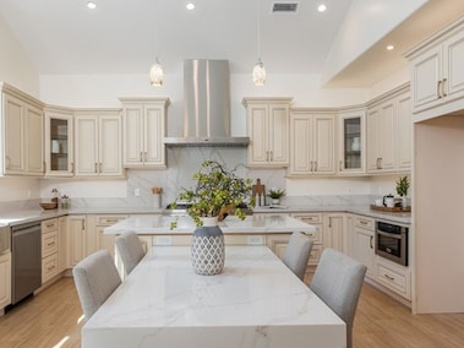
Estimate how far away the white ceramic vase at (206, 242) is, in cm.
179.6
